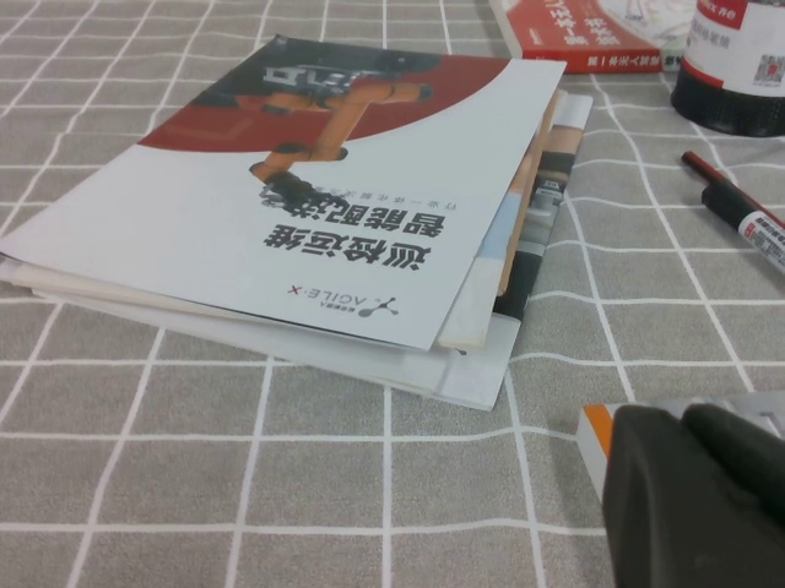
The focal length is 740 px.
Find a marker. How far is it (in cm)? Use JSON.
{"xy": [762, 229], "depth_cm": 36.1}
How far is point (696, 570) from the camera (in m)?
0.07
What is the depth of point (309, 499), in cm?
25.9
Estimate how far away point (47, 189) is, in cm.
41.5
